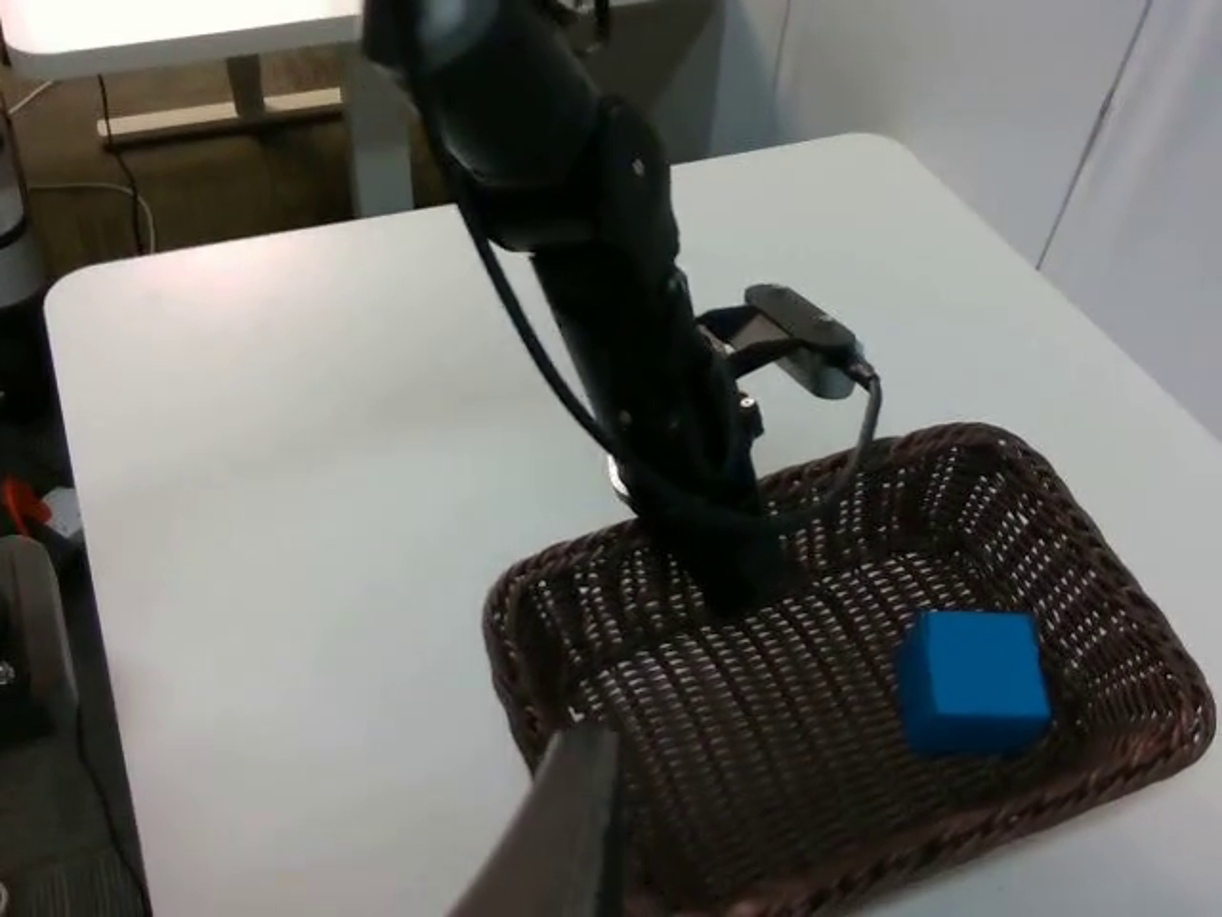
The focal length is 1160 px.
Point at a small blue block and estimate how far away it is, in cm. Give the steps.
Position in the image: (974, 698)
Edges: (898, 682), (1043, 682)
Size in the image = 1043 − 898 = 145 px
Physical size ≈ 7.1 cm
Depth = focal length × physical size / size in the image = 1160 × 7.1 / 145 = 56.8 cm
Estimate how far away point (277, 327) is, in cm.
77.5
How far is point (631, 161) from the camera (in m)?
0.411
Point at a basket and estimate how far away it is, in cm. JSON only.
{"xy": [778, 793], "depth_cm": 56.7}
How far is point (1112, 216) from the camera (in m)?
0.822
